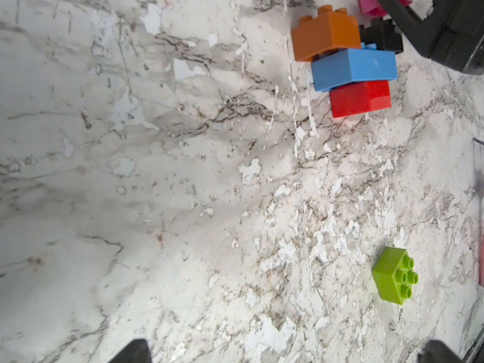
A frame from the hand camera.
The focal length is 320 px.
Query: Would the orange brick located at column 324, row 33 remain out ahead of the end effector after it moves 0.3 meters forward?
Result: no
Query: What's the left-right and up-down distance between where the gripper is pointing and the orange brick located at column 324, row 33?
Result: right: 0.025 meters, up: 0.072 meters
